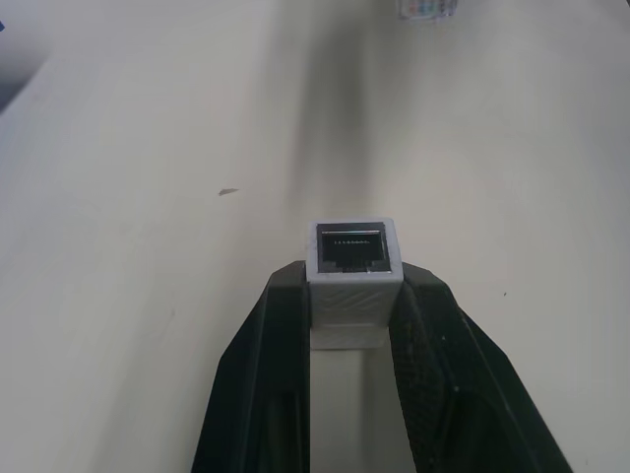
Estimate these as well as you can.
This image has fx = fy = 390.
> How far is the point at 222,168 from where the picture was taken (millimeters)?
Looks like 144 millimeters.
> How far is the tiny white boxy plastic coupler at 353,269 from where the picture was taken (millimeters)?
Looks like 83 millimeters.
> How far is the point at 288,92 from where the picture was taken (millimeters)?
Looks like 165 millimeters.
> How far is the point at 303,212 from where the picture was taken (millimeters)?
Looks like 132 millimeters.
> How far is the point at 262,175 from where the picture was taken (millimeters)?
Looks like 141 millimeters.
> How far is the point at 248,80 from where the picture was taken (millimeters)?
Looks like 170 millimeters.
